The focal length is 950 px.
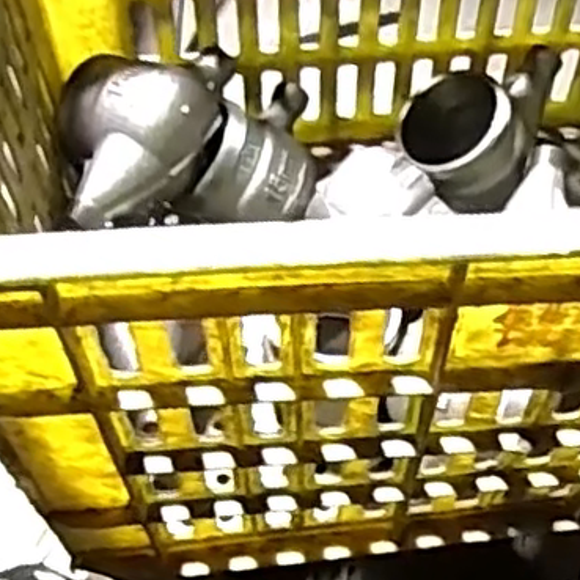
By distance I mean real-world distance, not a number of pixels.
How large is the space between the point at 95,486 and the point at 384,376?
16.5 cm

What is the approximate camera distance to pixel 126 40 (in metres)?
0.646

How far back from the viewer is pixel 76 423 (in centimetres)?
41.4

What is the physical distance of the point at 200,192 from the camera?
603 millimetres

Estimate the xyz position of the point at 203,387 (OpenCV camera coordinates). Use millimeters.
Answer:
(-34, 38, 374)

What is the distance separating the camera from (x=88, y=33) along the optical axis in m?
0.634

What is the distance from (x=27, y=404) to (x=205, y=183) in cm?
25.7

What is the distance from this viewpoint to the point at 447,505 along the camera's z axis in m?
0.535

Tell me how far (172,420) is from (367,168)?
0.256 m

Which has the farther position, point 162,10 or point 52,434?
point 162,10

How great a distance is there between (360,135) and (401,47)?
0.075m

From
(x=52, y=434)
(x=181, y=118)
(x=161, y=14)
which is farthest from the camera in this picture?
(x=161, y=14)

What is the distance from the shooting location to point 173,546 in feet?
1.725

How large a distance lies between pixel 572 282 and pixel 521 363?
62 mm

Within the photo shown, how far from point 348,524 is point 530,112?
0.312m

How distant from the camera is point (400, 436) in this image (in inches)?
16.85

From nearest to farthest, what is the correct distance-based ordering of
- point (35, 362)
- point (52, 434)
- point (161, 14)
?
1. point (35, 362)
2. point (52, 434)
3. point (161, 14)

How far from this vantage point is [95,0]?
617 mm

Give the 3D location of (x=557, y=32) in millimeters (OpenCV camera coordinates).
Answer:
(186, -179, 675)

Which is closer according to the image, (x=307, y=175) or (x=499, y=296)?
(x=499, y=296)

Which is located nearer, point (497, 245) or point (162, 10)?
point (497, 245)

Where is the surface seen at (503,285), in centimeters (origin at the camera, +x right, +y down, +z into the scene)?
(7.4, -0.2, 32.6)

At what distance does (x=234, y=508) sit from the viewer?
48.0 cm
